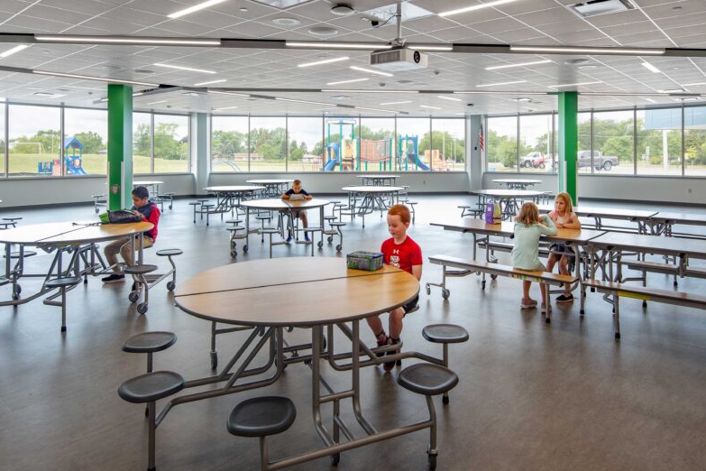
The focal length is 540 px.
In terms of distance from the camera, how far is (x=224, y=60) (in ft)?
30.6

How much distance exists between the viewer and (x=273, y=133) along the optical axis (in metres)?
20.6

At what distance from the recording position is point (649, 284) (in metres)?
6.70

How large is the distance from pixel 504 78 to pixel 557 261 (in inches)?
235

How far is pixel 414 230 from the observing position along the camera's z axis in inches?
442

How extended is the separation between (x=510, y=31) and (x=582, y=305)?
156 inches

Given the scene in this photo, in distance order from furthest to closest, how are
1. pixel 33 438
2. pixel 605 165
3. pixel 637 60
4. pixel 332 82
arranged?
pixel 605 165 > pixel 332 82 > pixel 637 60 > pixel 33 438

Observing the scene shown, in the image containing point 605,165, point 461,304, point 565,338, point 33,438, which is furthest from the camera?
point 605,165

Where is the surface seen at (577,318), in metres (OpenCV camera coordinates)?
(2.20, 0.81, 5.22)

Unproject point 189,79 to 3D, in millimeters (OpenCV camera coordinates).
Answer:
(-3516, -3353, 11603)

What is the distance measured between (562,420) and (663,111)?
17126 millimetres

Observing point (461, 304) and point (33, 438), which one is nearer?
point (33, 438)

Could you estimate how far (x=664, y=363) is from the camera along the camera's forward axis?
3.99 meters

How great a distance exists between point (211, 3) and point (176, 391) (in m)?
4.89

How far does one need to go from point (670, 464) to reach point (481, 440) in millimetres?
915

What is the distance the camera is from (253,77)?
11.2m

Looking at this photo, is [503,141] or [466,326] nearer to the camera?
[466,326]

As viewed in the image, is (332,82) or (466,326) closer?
(466,326)

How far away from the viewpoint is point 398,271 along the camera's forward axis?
11.7 ft

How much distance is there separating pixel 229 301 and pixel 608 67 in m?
9.46

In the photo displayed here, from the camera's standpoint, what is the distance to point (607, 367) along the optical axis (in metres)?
3.91

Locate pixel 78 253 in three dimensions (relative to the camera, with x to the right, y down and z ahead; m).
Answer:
(-3.22, 0.22, 6.33)

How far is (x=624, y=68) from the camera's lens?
9927 mm
